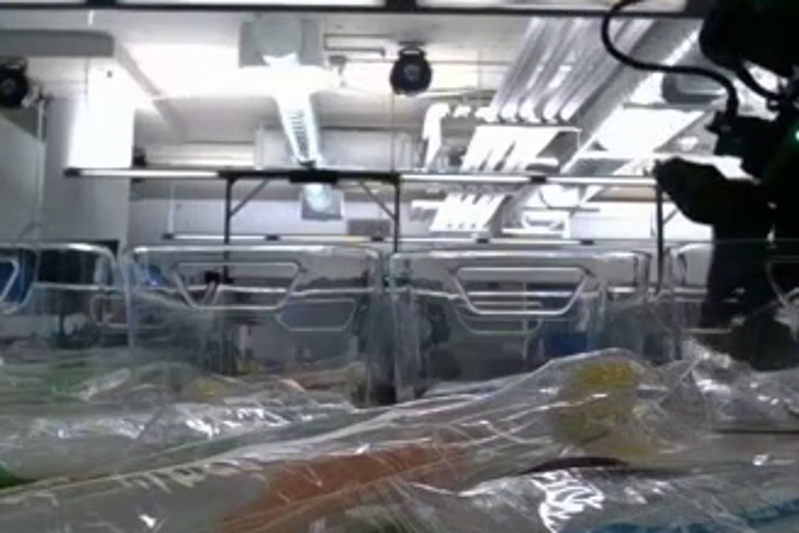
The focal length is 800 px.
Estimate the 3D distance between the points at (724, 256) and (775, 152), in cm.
7.7
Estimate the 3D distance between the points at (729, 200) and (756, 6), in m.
0.12
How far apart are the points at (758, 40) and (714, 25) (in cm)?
2.9
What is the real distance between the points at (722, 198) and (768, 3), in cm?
12.1
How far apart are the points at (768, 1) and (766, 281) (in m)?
0.19
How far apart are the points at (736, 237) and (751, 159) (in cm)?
6.0
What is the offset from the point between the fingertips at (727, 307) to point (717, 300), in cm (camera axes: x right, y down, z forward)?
-1.4, -0.5, -1.6
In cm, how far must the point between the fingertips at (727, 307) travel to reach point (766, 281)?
3.2
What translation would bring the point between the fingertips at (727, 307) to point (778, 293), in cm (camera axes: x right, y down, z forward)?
2.4, -1.1, -2.5
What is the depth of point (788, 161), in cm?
49.9
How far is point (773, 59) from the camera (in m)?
0.49
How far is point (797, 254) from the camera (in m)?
0.54
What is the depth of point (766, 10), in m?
0.48
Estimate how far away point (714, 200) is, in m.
0.48
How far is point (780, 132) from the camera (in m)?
0.52
